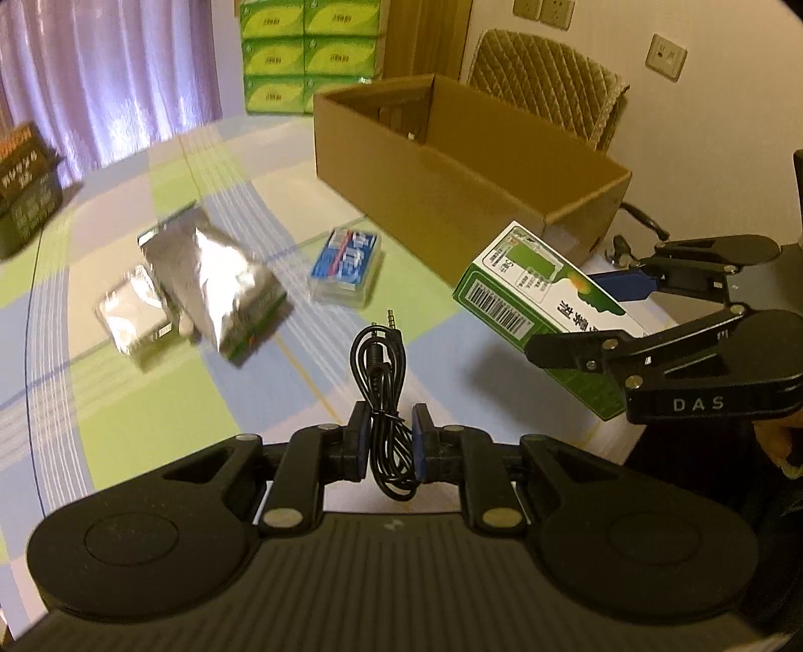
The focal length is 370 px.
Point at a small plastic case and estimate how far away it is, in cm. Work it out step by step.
Position in the image: (347, 266)
Endpoints: (316, 259), (376, 271)
Size in pixels = √((376 − 316)² + (271 − 259)²) = 61 px
Actual size ≈ 5.5 cm
Distance = focal length × actual size / size in pixels = 370 × 5.5 / 61 = 33.4 cm
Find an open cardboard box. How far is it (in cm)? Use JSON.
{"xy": [452, 191], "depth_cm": 31.0}
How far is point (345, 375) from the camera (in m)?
0.289
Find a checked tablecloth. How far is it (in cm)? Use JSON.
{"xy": [125, 401], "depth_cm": 24.9}
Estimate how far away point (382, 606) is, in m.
0.041
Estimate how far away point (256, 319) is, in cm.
28.5
